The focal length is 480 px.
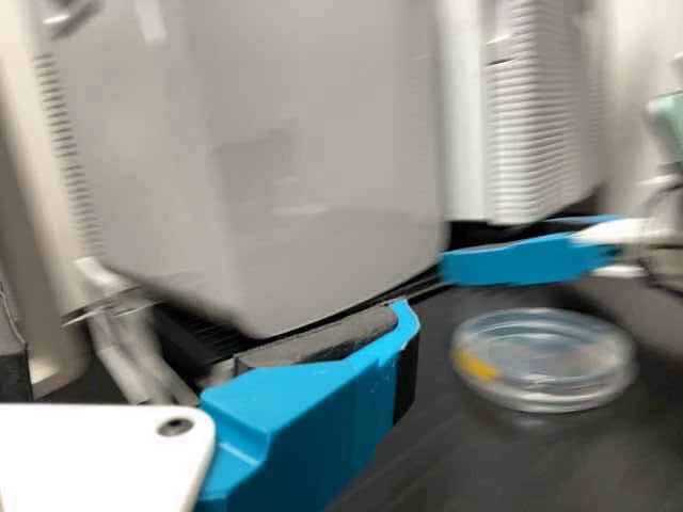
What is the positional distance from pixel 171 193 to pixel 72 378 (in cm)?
14.8

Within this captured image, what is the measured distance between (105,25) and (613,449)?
0.401m

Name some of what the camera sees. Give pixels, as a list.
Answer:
- clear dish (546, 367)

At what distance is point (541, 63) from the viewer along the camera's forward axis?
0.468 m

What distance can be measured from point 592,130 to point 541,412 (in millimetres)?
475

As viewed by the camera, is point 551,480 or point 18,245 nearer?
point 551,480

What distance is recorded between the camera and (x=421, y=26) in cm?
44.3

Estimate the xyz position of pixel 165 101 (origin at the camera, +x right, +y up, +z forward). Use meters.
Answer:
(-0.112, 0.098, 0.316)

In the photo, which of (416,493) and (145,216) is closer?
(416,493)

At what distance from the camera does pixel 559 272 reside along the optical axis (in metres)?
0.351

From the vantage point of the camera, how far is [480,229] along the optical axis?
525mm

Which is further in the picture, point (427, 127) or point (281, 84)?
point (427, 127)

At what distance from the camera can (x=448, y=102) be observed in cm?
49.2

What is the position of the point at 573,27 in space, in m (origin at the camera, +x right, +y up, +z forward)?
(0.254, 0.242, 0.520)

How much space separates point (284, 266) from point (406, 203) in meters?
0.156

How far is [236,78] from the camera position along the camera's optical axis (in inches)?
12.24

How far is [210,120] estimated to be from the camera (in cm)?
30.3

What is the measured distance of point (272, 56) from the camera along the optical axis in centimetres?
32.8
